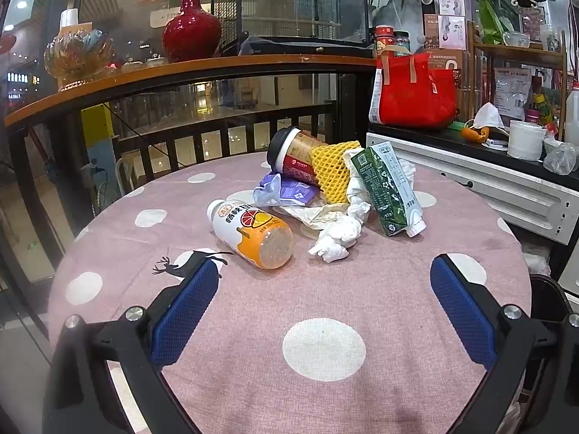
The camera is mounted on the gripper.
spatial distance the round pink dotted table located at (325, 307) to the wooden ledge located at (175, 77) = 626 mm
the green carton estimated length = 130 mm
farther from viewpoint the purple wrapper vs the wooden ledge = The wooden ledge
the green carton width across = 57 mm
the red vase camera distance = 702 mm
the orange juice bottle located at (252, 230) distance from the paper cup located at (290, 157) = 174 mm
